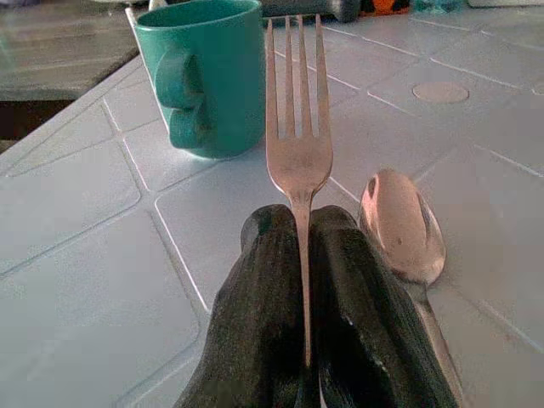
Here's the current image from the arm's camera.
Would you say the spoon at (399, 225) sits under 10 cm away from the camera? No.
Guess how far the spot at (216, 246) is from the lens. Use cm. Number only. 18.0
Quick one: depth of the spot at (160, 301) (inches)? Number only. 6.2
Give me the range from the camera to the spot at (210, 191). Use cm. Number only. 21.4
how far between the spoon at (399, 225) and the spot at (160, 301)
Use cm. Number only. 11.6
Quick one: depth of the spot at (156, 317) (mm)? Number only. 152
